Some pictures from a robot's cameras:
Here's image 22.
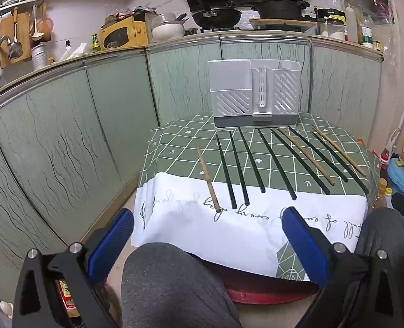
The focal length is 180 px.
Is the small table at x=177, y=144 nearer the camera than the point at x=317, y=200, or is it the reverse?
point at x=317, y=200
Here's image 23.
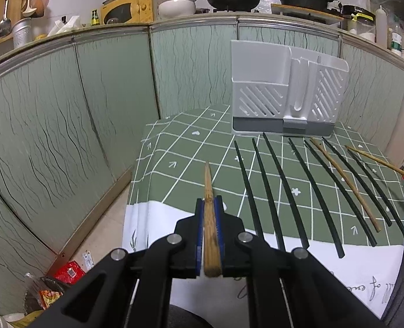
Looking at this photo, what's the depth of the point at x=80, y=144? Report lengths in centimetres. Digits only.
55.1
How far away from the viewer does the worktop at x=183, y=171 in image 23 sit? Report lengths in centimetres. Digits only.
27.3
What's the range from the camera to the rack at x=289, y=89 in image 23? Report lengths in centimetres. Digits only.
28.1
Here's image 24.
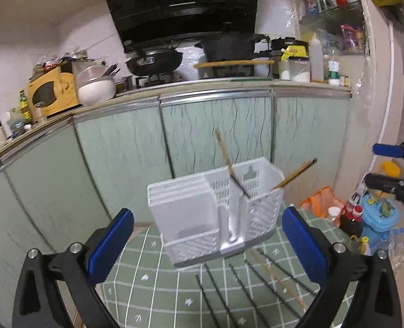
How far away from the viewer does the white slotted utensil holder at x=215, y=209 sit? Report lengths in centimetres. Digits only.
28.6
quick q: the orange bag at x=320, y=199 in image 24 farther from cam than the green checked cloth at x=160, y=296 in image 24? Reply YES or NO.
YES
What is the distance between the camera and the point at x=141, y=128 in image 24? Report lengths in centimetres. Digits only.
69.8
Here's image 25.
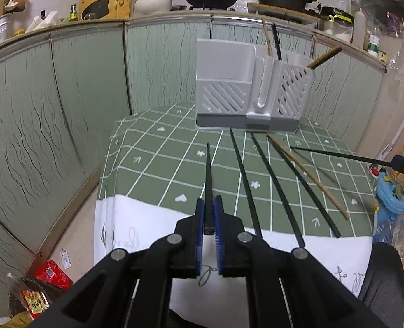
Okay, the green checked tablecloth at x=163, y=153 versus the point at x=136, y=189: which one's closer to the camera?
point at x=136, y=189
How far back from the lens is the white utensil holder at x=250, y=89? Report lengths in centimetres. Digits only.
31.3
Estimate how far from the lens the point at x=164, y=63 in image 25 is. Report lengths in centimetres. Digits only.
74.8
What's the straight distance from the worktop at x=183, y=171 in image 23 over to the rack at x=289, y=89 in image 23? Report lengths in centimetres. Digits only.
23.8
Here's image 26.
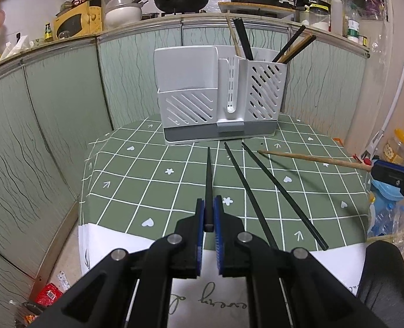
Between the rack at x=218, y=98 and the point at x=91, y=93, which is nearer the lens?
rack at x=218, y=98
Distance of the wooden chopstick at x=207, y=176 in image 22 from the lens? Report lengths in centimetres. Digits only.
32.2
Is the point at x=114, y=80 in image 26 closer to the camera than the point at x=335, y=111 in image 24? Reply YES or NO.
NO
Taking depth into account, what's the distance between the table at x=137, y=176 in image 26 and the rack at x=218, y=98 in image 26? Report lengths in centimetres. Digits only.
19.5
